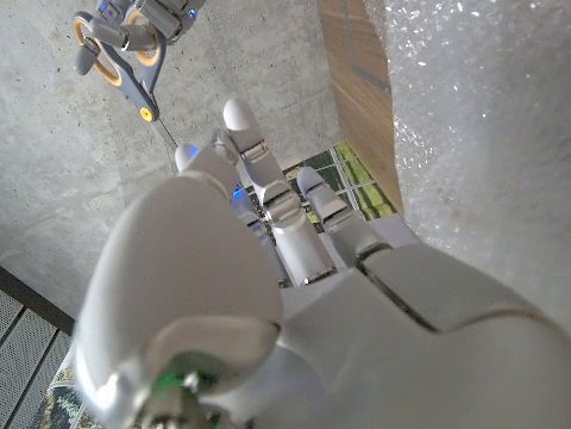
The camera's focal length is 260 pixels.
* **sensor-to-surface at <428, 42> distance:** 23.8 centimeters
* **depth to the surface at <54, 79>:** 68.3 centimeters
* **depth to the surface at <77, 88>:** 70.8 centimeters
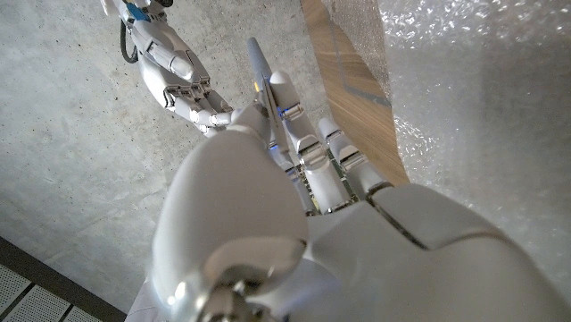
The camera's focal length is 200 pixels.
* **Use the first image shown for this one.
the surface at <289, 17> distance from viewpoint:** 71.9 centimeters
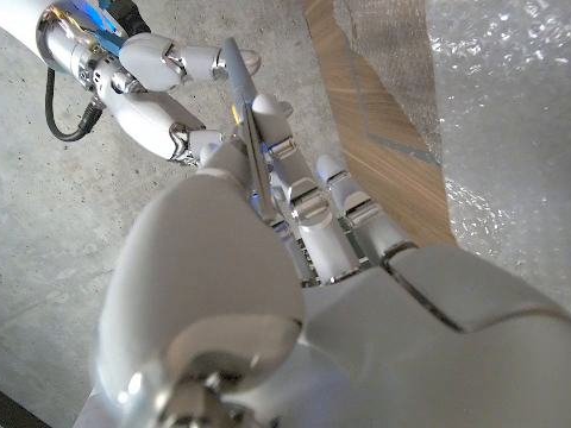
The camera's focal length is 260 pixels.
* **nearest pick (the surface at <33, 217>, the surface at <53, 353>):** The surface at <33, 217>
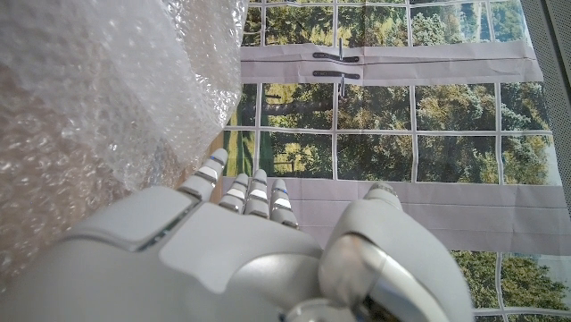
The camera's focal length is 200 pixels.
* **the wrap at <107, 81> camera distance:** 15.2 centimeters
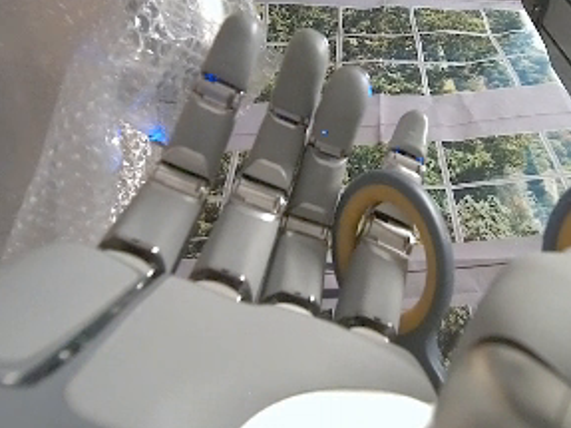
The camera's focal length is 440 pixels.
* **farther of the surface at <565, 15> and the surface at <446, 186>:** The surface at <565, 15>
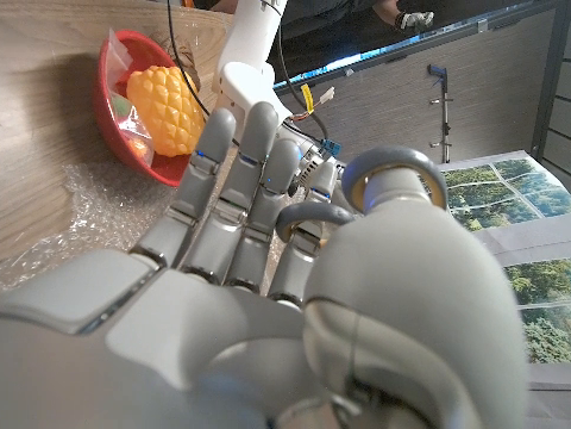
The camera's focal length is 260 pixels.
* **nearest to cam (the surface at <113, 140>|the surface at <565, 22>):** The surface at <113, 140>
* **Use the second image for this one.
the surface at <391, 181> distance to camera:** 52.4 centimeters
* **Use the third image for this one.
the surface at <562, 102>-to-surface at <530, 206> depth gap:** 4.3 centimeters
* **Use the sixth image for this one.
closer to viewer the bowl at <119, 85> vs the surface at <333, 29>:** The bowl at <119, 85>
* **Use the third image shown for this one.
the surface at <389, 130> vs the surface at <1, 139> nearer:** The surface at <389, 130>
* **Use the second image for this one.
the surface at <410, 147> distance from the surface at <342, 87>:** 37.5 centimeters
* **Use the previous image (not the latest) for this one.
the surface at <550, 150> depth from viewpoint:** 73.6 centimeters
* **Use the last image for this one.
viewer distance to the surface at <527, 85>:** 176.7 centimeters
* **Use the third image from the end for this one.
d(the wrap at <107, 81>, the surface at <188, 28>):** 10.6 centimeters
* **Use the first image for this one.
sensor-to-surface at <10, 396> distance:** 88.8 centimeters
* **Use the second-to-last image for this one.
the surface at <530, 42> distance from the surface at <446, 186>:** 52.6 centimeters
